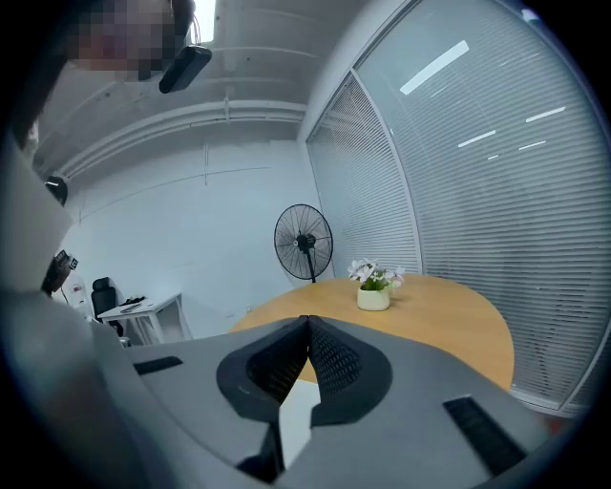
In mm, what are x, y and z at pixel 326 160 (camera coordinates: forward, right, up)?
(1409, 202, 901)

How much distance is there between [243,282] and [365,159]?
171.9 centimetres

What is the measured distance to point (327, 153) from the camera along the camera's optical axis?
1.36 meters

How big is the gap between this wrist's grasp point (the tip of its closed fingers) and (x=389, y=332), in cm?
38.7

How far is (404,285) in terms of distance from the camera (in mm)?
609

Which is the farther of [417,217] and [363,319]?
[417,217]

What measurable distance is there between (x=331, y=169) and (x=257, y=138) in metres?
1.27

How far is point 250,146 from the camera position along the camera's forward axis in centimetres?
169.1

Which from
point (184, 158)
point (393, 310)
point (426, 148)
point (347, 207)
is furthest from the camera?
point (184, 158)

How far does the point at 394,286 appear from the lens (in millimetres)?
453

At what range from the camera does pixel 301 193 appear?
1842mm

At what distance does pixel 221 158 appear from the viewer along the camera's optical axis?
1.56m

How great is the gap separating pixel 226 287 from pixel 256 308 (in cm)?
107.6

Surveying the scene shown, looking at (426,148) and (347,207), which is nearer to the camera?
(426,148)

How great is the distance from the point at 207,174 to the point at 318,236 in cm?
159.2

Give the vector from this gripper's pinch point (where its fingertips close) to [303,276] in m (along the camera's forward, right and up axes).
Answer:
(1.433, -0.046, -0.287)

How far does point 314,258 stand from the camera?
1.51 meters

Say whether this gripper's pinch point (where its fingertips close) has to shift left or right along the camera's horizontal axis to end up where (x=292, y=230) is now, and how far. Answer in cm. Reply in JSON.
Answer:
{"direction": "left", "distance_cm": 15.6}

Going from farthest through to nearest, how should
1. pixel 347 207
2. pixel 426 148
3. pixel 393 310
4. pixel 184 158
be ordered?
pixel 184 158, pixel 347 207, pixel 426 148, pixel 393 310

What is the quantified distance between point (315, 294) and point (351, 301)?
0.23 meters

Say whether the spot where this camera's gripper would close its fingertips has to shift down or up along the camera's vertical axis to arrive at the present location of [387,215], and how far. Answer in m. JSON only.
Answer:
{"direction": "up", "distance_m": 0.257}

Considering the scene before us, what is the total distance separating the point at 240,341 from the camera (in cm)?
6.2

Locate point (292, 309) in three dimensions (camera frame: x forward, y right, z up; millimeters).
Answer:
(625, -70, -296)

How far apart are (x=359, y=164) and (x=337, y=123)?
52.5cm

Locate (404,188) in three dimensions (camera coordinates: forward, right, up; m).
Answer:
(0.736, 0.574, 0.337)

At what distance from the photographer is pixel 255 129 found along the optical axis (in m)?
1.73

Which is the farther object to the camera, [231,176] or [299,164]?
[299,164]
